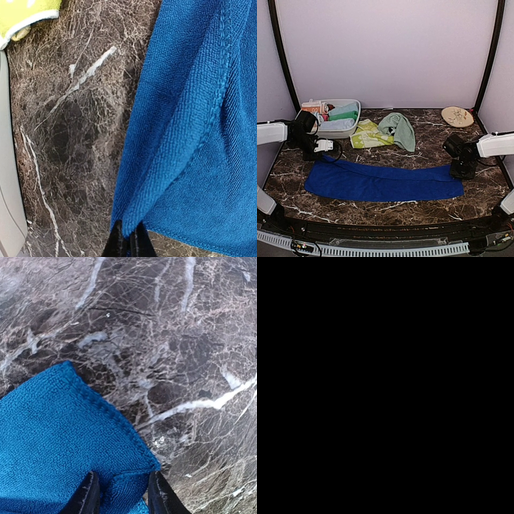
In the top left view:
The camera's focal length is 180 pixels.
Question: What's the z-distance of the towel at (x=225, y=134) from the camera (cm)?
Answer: 11.1 centimetres

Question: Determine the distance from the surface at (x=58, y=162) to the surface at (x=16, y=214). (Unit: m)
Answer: 0.109 metres

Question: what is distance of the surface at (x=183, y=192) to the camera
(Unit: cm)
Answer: 13.2 centimetres

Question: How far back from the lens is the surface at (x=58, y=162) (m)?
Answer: 0.171 metres

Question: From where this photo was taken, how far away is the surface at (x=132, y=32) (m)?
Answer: 0.121 metres

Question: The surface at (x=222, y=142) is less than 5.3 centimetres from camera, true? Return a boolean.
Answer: false

